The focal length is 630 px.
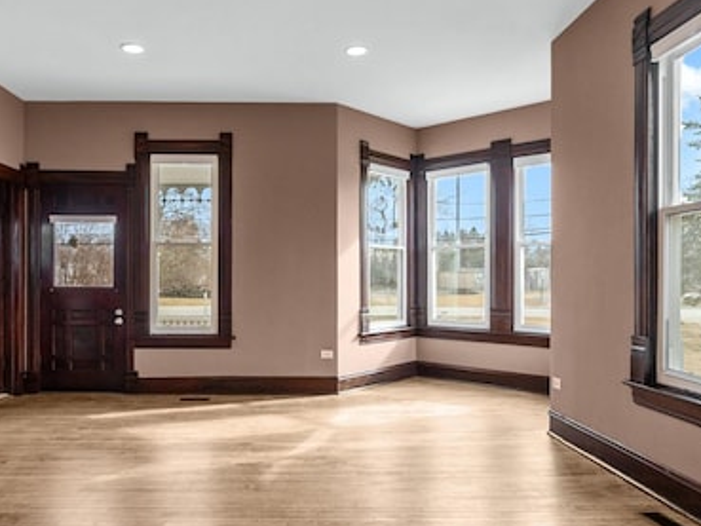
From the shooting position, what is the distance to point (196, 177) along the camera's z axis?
21.6 feet

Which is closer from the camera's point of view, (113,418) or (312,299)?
(113,418)

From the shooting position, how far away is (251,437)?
4634 millimetres

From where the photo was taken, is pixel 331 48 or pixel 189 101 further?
pixel 189 101

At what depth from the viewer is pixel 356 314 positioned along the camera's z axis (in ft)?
22.5

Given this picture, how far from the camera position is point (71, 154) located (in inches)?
251

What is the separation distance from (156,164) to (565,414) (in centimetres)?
459

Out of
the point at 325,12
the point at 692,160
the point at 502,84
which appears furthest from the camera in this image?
the point at 502,84

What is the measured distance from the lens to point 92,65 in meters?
5.34

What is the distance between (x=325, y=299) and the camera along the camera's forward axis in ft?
21.5

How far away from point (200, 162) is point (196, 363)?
2.12 m

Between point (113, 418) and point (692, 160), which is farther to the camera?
point (113, 418)

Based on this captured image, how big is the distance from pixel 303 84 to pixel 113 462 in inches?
152

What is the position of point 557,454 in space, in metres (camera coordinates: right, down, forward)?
(1.39, 1.31, 4.38)

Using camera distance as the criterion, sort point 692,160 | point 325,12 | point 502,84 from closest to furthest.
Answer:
point 692,160, point 325,12, point 502,84

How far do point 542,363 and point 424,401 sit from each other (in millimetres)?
1489

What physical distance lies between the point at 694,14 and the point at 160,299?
5.09 metres

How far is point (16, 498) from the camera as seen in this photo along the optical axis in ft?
10.6

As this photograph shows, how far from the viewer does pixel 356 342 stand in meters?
6.84

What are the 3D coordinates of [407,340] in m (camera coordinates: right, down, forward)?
(0.67, 0.95, 7.63)

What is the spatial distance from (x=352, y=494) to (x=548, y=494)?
108 cm

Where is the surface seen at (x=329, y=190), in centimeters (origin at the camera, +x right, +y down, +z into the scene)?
(-24, -75, 664)

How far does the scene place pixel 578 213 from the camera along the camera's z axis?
465 cm
